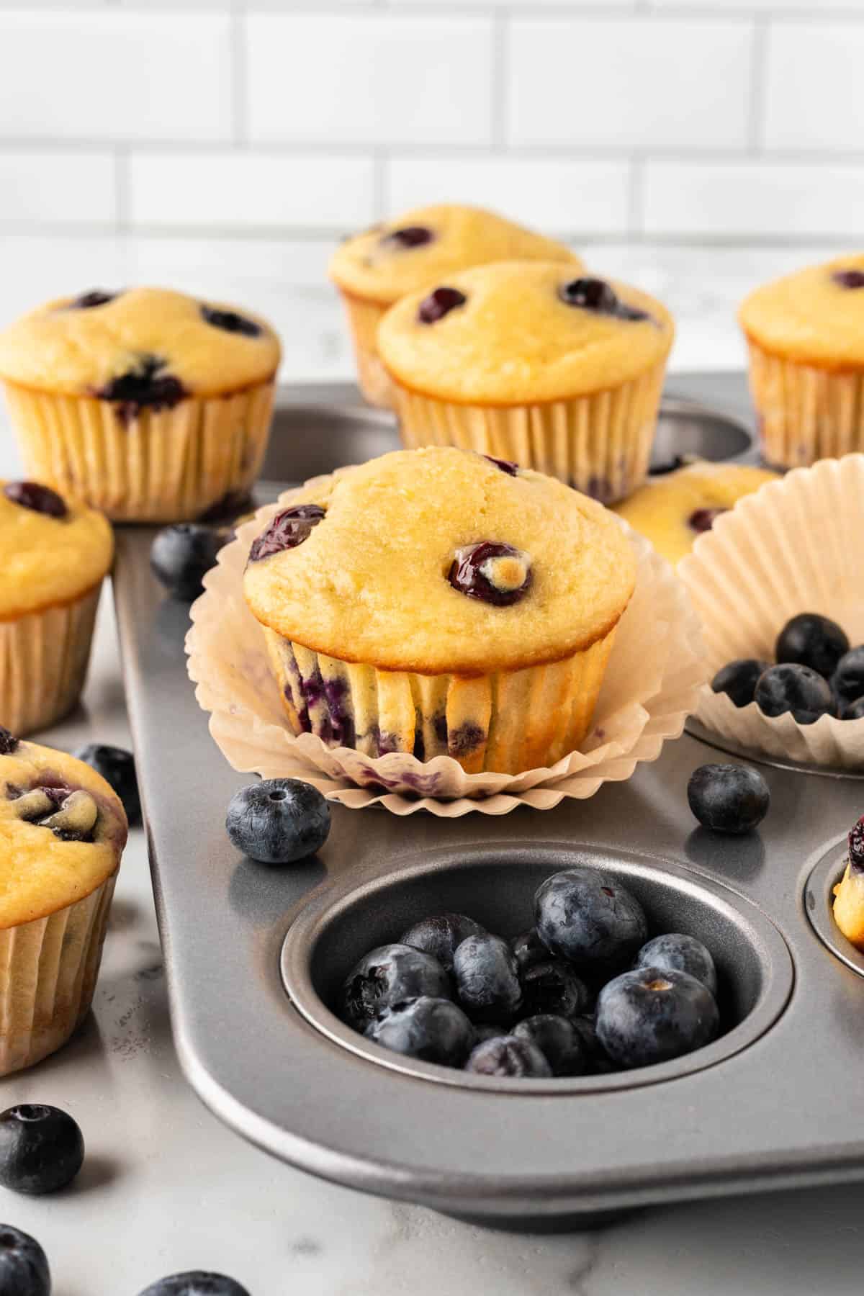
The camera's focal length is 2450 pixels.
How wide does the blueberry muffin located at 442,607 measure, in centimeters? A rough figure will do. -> 6 cm
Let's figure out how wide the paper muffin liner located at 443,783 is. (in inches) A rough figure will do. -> 3 in
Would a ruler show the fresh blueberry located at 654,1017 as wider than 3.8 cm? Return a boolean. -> False
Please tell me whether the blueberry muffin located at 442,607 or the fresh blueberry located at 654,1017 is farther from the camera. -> The blueberry muffin
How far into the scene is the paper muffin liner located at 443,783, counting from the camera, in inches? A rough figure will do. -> 16 in
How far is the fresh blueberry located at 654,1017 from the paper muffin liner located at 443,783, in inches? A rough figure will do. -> 3 in
